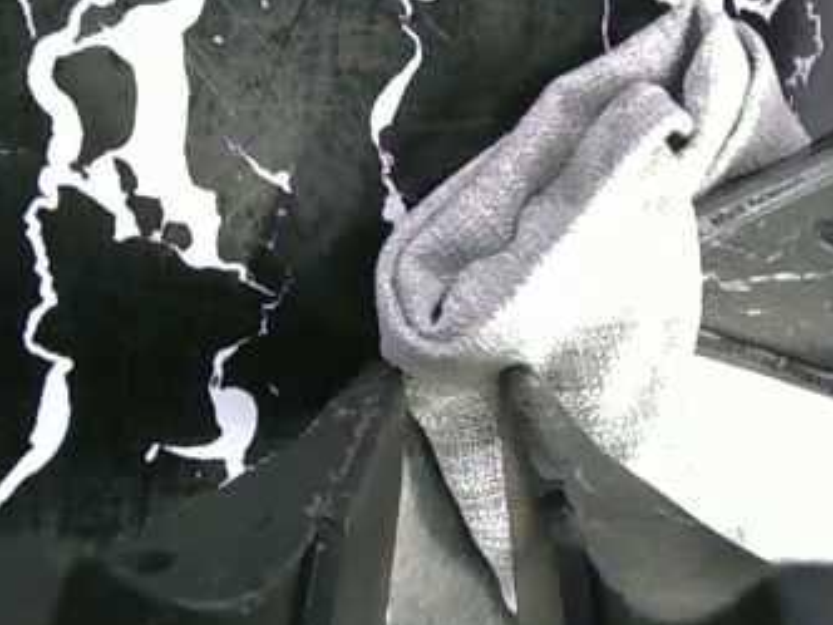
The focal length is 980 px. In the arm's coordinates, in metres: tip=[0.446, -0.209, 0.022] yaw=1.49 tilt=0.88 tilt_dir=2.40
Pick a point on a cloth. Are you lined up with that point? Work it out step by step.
Cloth: pixel (550, 257)
Where the gripper would land if lowered straight down: (450, 392)
Offset right in the image ≈ 0.008 m
Offset up in the image ≈ 0.023 m
Image right, in the arm's axes = (cos(yaw), sin(yaw)) = (cos(1.49), sin(1.49)) = (0.081, 0.997)
Image up, in the arm's axes = (-sin(yaw), cos(yaw)) = (-0.997, 0.081)
Move = offset right × image right + offset up × image up = 0.008 × (0.081, 0.997) + 0.023 × (-0.997, 0.081) = (-0.022, 0.010) m
Goal = tip + move = (0.446, -0.209) + (-0.022, 0.010) = (0.424, -0.199) m
Length of the move = √((-0.022)² + 0.010²) = 0.024 m
Lined up (within 0.02 m)? 0.024 ≥ 0.02, so no
